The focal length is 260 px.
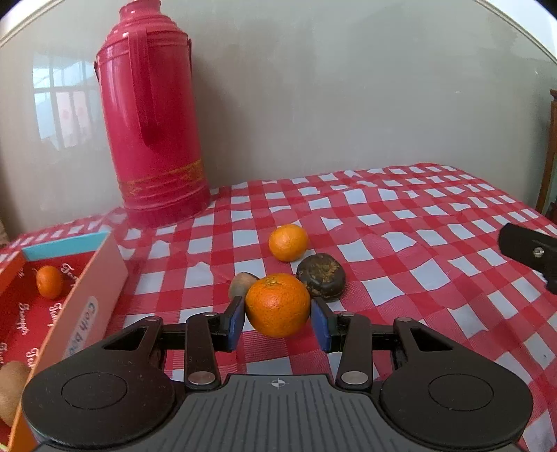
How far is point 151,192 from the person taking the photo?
1.081 feet

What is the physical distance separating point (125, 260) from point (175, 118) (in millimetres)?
199

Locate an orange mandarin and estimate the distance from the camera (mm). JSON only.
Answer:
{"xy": [278, 304], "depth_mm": 130}

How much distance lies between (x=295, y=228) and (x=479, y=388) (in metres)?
0.219

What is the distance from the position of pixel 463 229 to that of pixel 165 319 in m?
0.368

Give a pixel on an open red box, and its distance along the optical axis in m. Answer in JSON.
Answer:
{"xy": [87, 313], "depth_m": 0.163}

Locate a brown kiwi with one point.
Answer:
(242,283)

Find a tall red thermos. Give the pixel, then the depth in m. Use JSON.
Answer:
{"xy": [153, 115], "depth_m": 0.272}

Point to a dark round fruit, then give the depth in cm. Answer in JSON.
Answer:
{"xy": [320, 276], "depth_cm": 20.6}

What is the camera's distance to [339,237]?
0.291 meters

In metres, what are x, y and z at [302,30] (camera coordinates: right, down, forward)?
(0.045, -0.398, 0.370)

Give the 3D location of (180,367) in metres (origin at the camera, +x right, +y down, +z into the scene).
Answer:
(-0.071, 0.092, 0.163)

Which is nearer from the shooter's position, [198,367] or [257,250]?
[198,367]

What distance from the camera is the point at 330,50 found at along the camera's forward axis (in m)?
0.397

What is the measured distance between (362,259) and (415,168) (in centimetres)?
38.5

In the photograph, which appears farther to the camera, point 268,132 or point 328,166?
point 328,166

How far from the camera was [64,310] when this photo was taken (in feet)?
0.435

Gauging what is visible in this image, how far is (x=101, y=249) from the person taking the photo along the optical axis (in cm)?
20.4

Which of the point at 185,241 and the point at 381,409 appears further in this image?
the point at 185,241

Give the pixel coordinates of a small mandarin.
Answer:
(49,282)

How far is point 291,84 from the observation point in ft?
1.390

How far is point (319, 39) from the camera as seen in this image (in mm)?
383

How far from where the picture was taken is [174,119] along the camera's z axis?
0.305m
